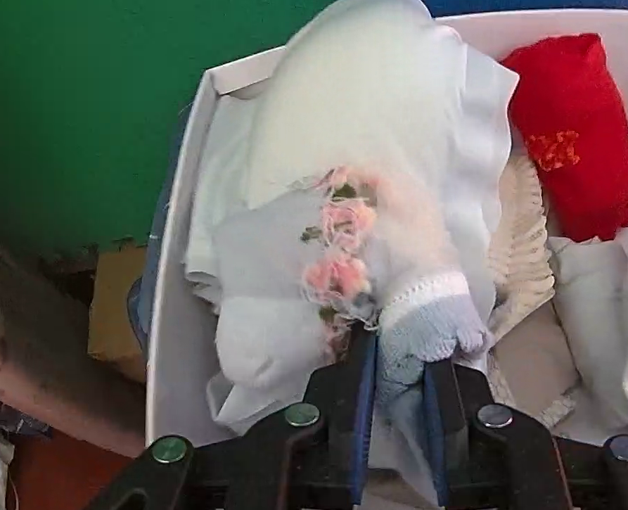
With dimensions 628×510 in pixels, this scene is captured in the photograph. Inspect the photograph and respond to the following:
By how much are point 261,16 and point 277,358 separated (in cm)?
35.3

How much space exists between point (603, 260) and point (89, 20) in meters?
0.469

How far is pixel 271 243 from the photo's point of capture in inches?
5.08

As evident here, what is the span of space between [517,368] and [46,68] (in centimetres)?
51.3

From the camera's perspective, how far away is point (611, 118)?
0.174 metres

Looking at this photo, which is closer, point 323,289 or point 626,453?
point 626,453

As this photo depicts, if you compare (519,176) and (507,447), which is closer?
(507,447)

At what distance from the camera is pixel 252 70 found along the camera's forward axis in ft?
0.710

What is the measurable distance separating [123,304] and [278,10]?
0.465m

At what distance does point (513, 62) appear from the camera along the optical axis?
189 millimetres

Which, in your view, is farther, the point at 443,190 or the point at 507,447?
the point at 443,190

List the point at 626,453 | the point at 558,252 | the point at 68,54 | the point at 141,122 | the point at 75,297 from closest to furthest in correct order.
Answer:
the point at 626,453
the point at 558,252
the point at 68,54
the point at 141,122
the point at 75,297

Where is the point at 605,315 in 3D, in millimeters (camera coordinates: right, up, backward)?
(125, -30, -156)

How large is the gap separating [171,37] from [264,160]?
12.89 inches

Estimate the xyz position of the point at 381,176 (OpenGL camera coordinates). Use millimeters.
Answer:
(18, 21, -116)

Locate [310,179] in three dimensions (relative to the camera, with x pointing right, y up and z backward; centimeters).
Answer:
(-0.1, 2.2, -12.7)

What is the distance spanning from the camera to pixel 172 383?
134mm

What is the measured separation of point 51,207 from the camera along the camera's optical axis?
579 mm

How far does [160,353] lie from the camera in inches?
5.30

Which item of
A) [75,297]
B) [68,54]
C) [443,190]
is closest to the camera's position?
[443,190]

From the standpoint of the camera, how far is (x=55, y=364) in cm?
43.1

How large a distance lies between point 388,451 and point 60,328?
611 millimetres

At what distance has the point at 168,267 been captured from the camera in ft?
0.498
